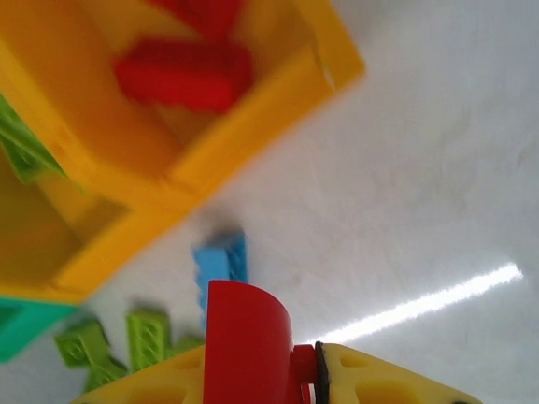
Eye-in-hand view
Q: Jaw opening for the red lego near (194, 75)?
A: about 3.4 centimeters
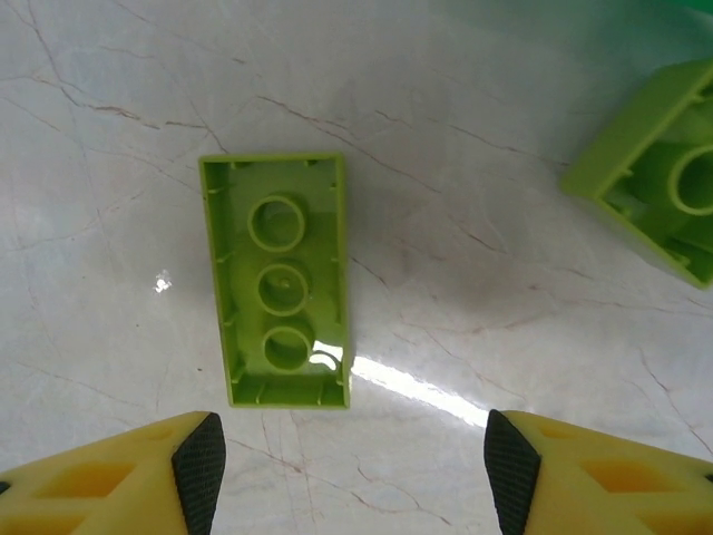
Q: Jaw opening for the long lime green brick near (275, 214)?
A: about 3.2 centimeters
